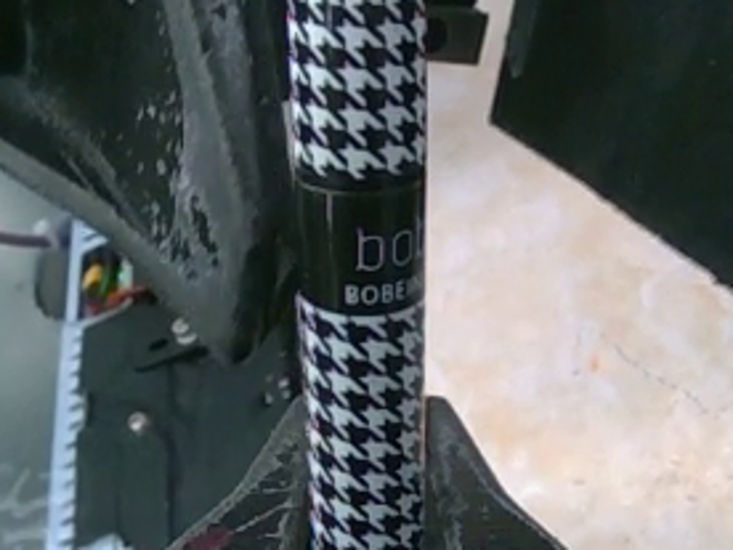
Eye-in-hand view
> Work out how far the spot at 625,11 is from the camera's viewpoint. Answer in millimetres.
150 millimetres
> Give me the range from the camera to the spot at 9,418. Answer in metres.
0.594 metres
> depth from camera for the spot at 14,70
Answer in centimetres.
13.7 centimetres
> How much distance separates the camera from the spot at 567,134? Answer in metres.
0.164 metres
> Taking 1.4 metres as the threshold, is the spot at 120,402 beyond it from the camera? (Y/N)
N
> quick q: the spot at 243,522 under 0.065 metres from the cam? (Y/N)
N
